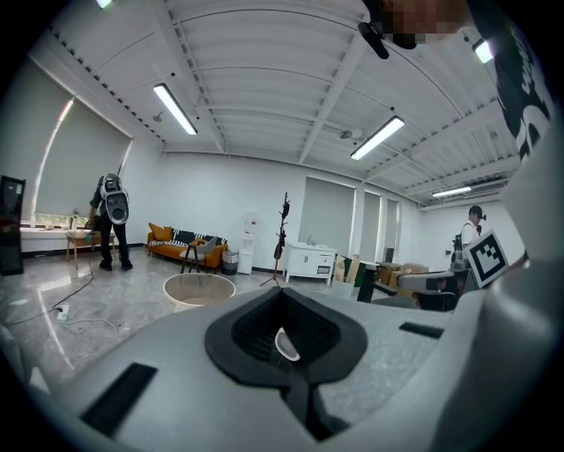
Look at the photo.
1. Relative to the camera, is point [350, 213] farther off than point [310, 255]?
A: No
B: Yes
B
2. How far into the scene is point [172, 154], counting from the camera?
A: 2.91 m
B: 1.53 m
A
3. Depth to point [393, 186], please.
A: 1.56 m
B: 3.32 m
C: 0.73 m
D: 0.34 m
B
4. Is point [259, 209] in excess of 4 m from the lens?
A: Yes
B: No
B
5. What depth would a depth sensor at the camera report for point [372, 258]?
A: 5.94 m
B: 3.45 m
B
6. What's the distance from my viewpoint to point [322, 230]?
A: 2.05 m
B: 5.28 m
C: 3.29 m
C
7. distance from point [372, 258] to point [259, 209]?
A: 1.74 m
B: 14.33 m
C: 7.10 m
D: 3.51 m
D
